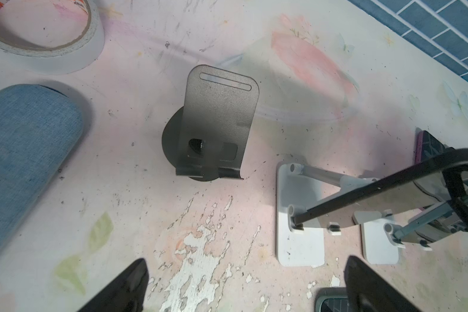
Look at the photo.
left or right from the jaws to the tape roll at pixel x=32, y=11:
left
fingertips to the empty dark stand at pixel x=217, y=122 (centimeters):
left 2.1; up 3.2; forward 9.7
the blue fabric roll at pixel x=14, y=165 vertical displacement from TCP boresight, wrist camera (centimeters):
up 1.4
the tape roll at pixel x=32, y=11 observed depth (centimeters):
19.6
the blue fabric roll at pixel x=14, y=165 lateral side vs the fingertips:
left
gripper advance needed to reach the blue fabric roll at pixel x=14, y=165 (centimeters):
6.6
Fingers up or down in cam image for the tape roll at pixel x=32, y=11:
up
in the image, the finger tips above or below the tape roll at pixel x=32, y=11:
below
